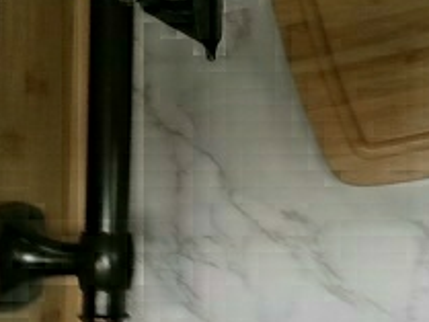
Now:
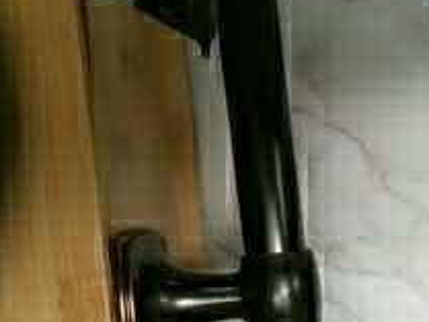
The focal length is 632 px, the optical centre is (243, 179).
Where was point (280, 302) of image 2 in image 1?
[101, 267]
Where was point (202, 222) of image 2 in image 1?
hidden
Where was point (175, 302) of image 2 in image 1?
[24, 256]
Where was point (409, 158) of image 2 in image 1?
[251, 182]
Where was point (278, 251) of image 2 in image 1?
[106, 231]
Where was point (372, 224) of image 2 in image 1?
[217, 227]
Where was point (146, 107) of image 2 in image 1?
[46, 117]
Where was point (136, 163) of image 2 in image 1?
[26, 156]
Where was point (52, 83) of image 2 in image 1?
out of view
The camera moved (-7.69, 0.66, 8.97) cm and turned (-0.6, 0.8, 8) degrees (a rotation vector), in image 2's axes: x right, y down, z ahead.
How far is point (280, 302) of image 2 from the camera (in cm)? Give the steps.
Same point in image 1: (101, 267)
Lens distortion: small
Without the rotation = (101, 267) rotated by (0.6, -0.8, -8) degrees = (105, 280)
Parallax in x = 105 − 280 = -175 px
Pixels from centre = 105 − 243 = -138 px
Depth = (focal length × move right − pixels from centre × move ahead) ÷ parallax = (632 × (-7.69) − (-138) × 8.97) ÷ (-175) = (-4860.08 − (-1237.86)) ÷ (-175) = -3622.22 ÷ (-175) = 20.7 cm
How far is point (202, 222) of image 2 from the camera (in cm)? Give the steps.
Same point in image 1: hidden, so can't triangulate
Depth by eye ≈ 29.8 cm
